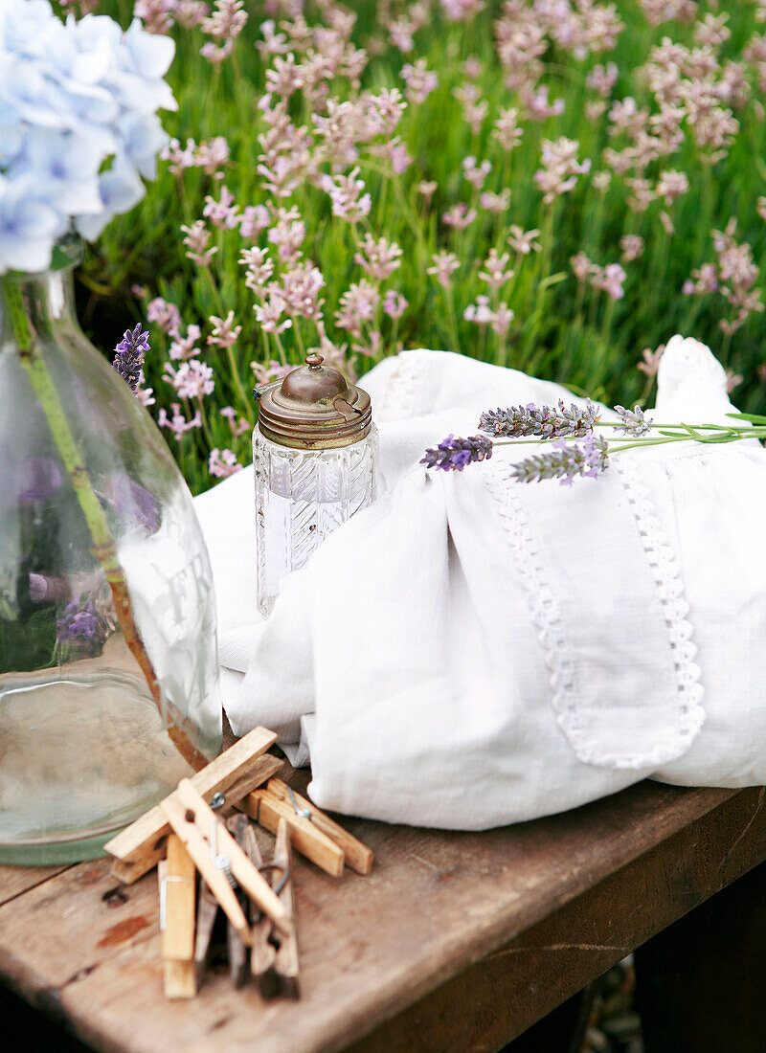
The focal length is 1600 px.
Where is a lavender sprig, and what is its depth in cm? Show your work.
Pixel: (541, 421)
Edge pixels: (479, 422), (597, 418)
Span in the image = √((597 − 479)² + (422 − 418)²) = 118 px
True span ≈ 5.5 cm
Depth = focal length × true span / span in the image = 1600 × 5.5 / 118 = 74.6 cm
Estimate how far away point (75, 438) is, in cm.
64.6
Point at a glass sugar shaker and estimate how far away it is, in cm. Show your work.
Pixel: (307, 467)
Edge pixels: (265, 615), (331, 369)
Span in the image = √((331 − 265)² + (615 − 369)²) = 255 px
True span ≈ 12.1 cm
Depth = focal length × true span / span in the image = 1600 × 12.1 / 255 = 75.9 cm
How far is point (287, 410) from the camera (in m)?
0.73
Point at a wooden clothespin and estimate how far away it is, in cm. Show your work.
Pixel: (272, 941)
Edge pixels: (272, 996), (282, 819)
Span in the image = √((282 − 272)² + (996 − 819)²) = 177 px
True span ≈ 6.8 cm
Depth = focal length × true span / span in the image = 1600 × 6.8 / 177 = 61.5 cm
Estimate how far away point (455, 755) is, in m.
0.67
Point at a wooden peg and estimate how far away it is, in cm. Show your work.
Pixel: (289, 902)
Edge pixels: (281, 819), (289, 996)
Span in the image = √((289 − 281)² + (996 − 819)²) = 177 px
True span ≈ 6.8 cm
Depth = focal length × true span / span in the image = 1600 × 6.8 / 177 = 61.5 cm
